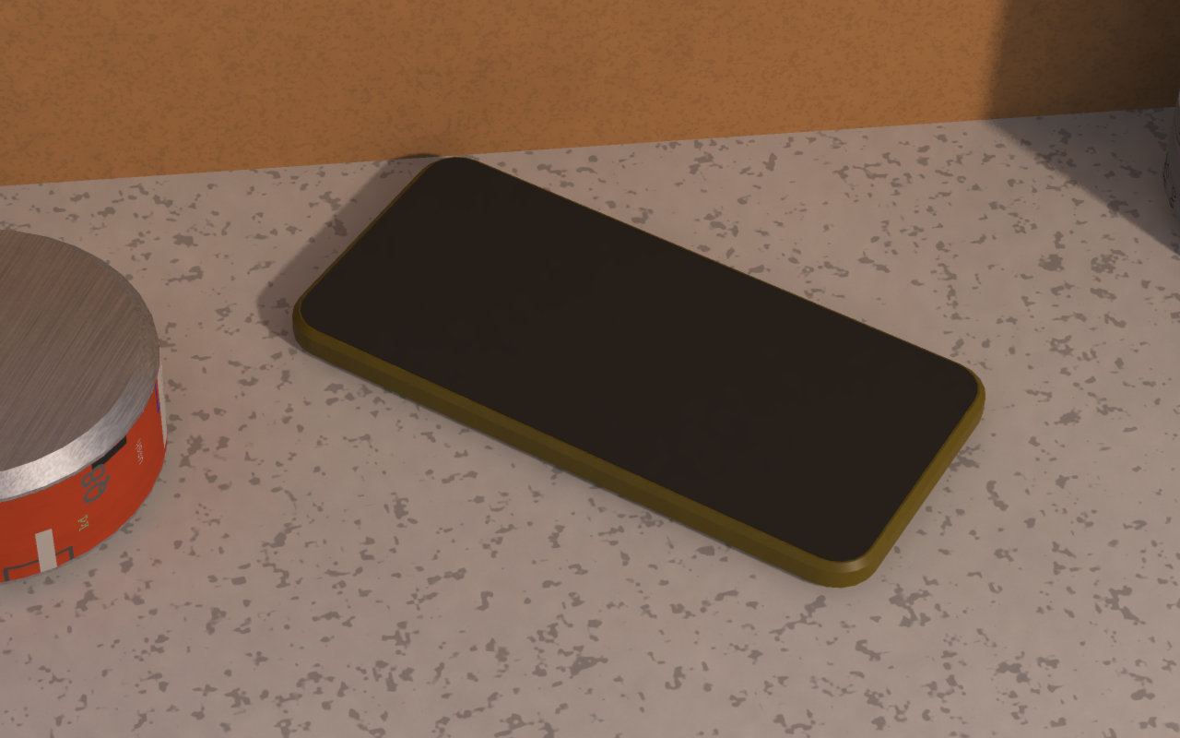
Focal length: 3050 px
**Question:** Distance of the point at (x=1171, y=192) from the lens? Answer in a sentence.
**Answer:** Measured from the camera, the point at (x=1171, y=192) is 753 millimetres away.

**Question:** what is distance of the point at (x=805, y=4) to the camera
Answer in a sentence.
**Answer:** The camera is separated from the point at (x=805, y=4) by 749 millimetres.

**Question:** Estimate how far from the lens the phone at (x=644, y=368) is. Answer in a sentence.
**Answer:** The phone at (x=644, y=368) has a depth from the camera of 706 millimetres.

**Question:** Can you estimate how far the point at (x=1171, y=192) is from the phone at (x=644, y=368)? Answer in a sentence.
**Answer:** As the crow flies, the phone at (x=644, y=368) to the point at (x=1171, y=192) is 145 millimetres.

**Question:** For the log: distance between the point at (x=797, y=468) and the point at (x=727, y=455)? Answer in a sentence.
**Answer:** The vector from the point at (x=797, y=468) to the point at (x=727, y=455) has a length of 16 millimetres.

